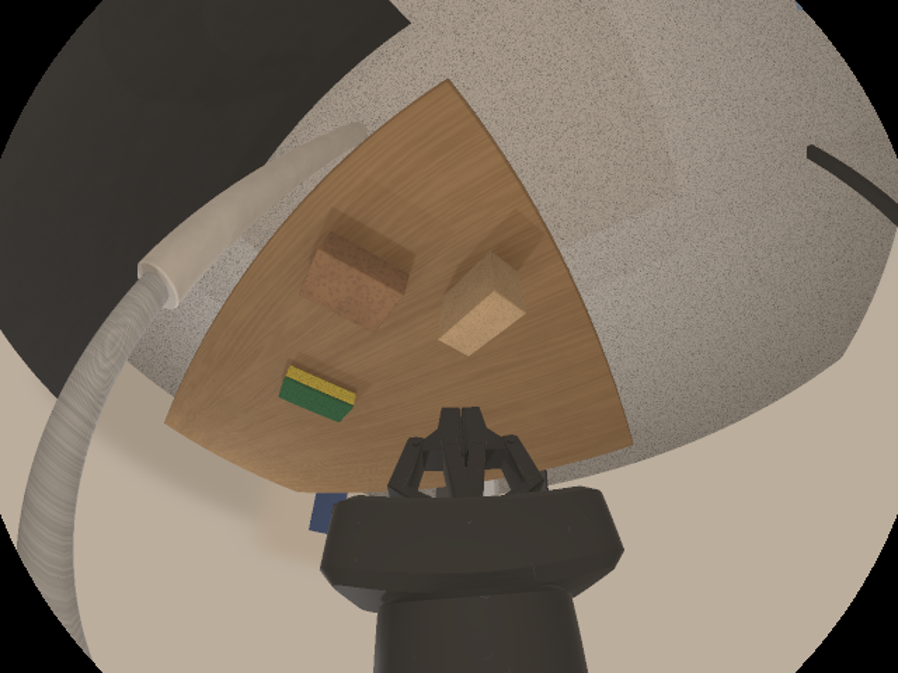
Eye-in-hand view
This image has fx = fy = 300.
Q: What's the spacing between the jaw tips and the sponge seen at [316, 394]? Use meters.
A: 0.329 m
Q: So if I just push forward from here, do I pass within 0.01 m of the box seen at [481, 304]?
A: no
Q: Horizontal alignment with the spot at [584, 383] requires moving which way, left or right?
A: right
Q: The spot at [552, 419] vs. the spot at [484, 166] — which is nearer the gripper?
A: the spot at [484, 166]
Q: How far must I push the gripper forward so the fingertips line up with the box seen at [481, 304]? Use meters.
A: 0.096 m
